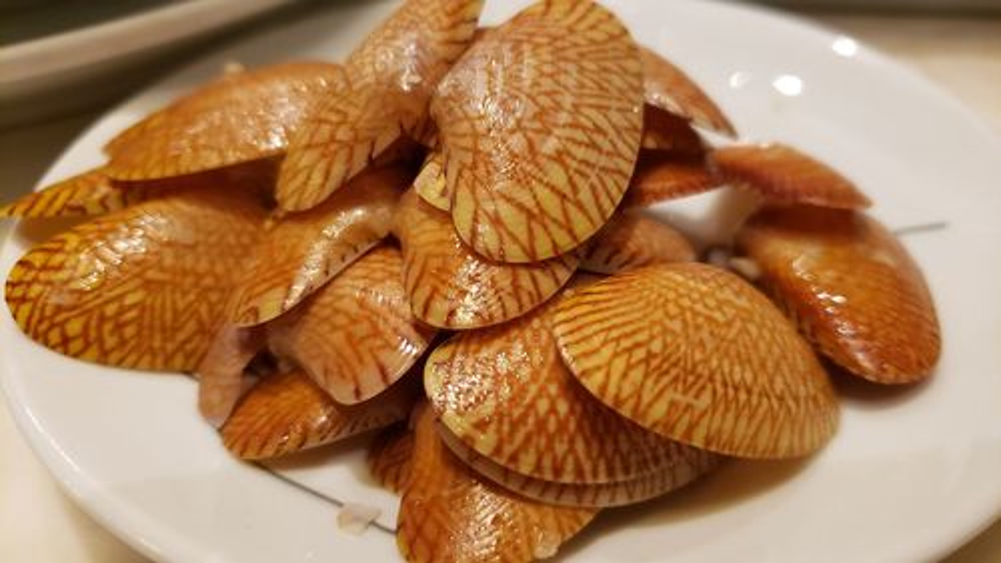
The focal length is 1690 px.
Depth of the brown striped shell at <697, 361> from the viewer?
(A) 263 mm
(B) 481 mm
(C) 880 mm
(A)
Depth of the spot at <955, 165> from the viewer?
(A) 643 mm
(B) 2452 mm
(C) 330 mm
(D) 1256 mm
(C)
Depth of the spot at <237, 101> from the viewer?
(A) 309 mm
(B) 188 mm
(A)
